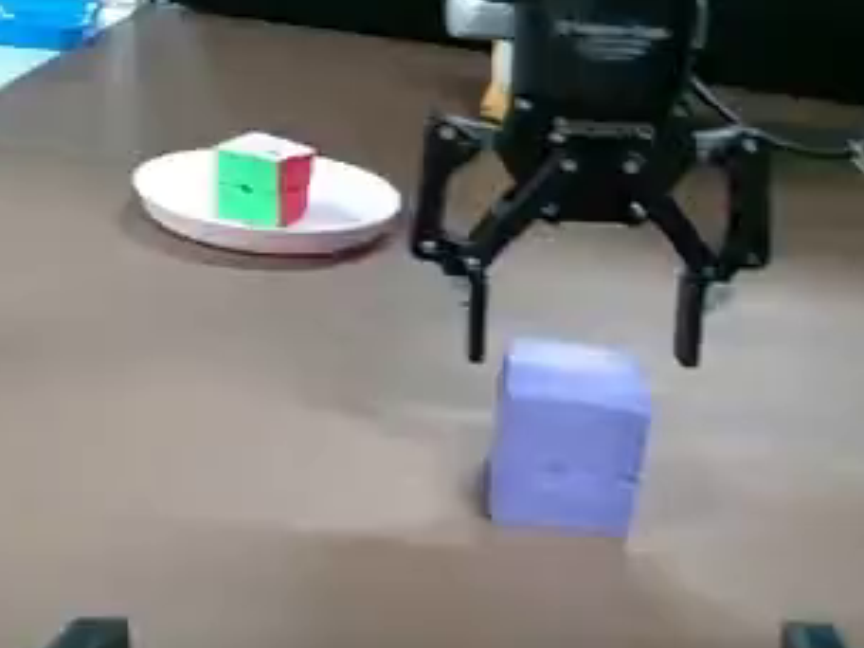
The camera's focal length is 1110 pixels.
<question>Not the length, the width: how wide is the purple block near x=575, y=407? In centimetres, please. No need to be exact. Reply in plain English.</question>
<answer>The purple block near x=575, y=407 has a width of 6 cm.</answer>
